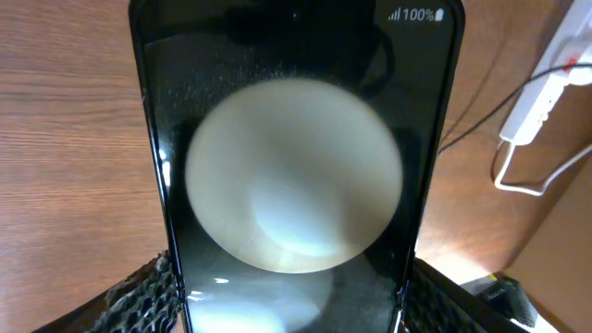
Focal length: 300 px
**Question:** So is the spot at pixel (118, 130) further from the camera than 100 mm, would you say?
**Answer:** Yes.

**Question:** More than 30 mm between the camera and the spot at pixel (284, 228)?
**Answer:** Yes.

**Question:** In three-dimensional space, how far apart are the spot at pixel (391, 300) and the spot at pixel (157, 102)? In millimetres, please. Leave out the unit.
**Answer:** 85

